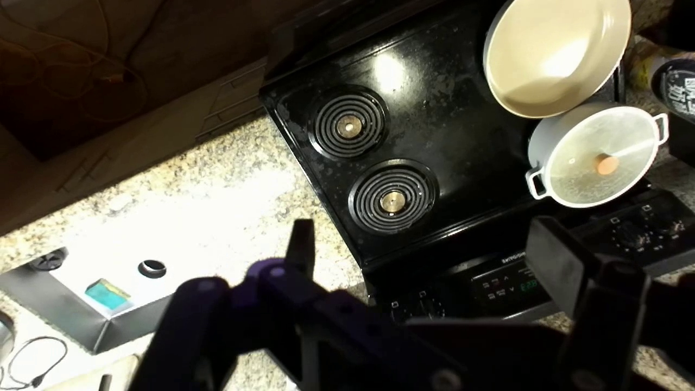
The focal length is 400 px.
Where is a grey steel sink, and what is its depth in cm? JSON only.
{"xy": [54, 303], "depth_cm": 123.5}
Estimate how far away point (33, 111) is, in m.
1.606
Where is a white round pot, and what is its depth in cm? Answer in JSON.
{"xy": [576, 168], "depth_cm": 92.8}
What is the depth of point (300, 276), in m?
0.114
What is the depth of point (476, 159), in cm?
95.3
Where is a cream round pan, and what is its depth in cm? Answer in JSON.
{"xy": [543, 65], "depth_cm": 85.2}
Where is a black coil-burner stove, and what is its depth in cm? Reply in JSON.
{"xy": [445, 108], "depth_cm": 87.3}
